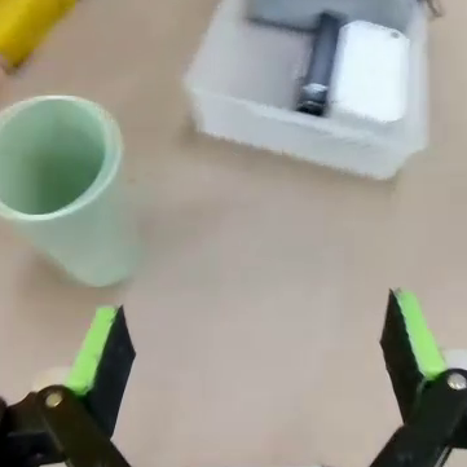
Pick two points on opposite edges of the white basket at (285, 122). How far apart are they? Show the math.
Physical size ≈ 23.2 cm
Edges: (211, 23), (428, 80)
Size in the image = sqrt((428 - 211)^2 + (80 - 23)^2) = 224 px
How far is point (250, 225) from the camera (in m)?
0.421
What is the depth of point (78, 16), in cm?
55.6
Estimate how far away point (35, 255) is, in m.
0.401
